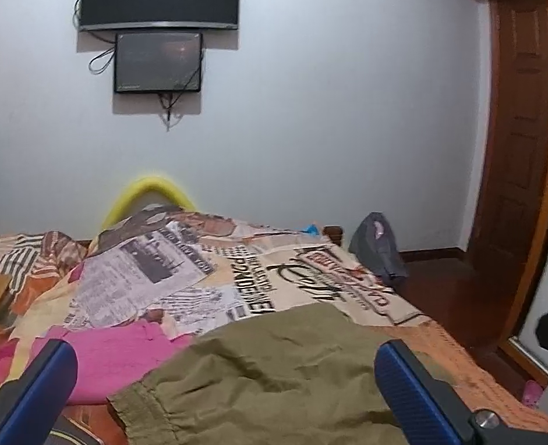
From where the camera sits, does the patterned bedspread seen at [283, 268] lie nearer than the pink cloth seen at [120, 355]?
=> No.
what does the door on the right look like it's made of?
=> it looks like it's made of wood.
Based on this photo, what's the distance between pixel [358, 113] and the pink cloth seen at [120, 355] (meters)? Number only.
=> 1.78
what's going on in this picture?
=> a gripper is over a bed with a patterned cover and some clothes spread on it, in a room with pale walls, screens on the wall and a brown door.
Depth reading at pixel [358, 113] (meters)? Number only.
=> 1.89
